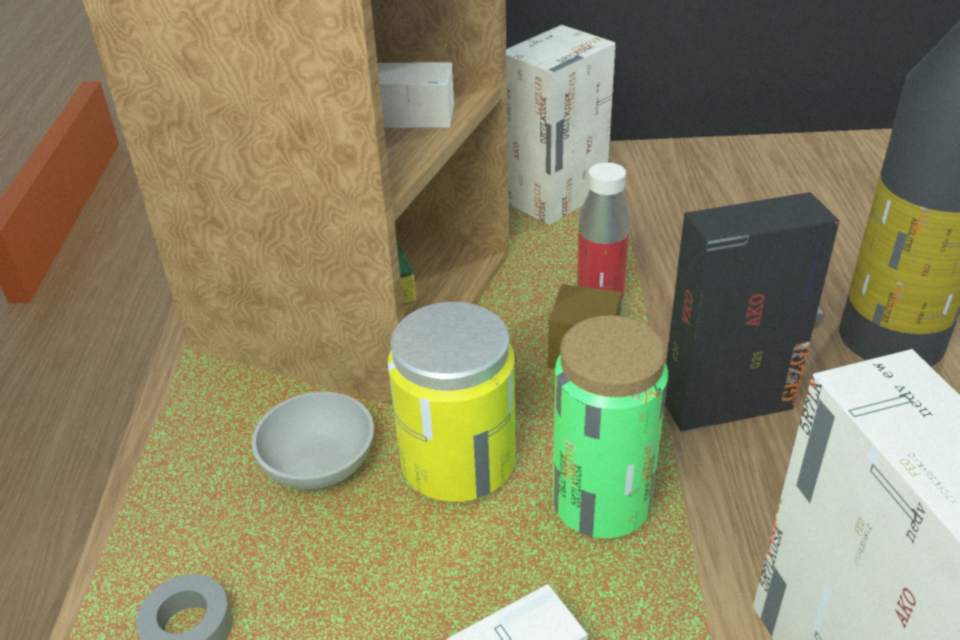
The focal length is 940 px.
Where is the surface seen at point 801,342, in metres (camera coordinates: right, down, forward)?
(0.241, 0.017, 0.702)

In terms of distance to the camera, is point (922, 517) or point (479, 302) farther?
point (479, 302)

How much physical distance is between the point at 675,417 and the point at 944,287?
0.758ft

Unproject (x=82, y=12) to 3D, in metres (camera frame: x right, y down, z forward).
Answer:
(-1.539, -1.190, 3.620)

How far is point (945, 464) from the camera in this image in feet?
1.412

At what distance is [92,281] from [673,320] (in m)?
1.857

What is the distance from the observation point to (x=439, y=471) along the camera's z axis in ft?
2.168

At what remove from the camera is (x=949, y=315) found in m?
0.750

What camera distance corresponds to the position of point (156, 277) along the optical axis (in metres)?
2.227

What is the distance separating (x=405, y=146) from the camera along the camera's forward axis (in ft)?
2.383

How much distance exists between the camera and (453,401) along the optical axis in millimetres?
617

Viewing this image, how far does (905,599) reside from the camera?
44.4 cm

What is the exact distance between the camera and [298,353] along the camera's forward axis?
2.542ft

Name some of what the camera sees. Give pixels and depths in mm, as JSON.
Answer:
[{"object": "bottle", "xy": [604, 231], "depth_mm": 784}]

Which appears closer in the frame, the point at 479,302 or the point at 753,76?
the point at 479,302

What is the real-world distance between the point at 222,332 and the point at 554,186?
360 mm

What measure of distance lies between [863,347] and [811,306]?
14.0 centimetres

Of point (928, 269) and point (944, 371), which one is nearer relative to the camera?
point (928, 269)
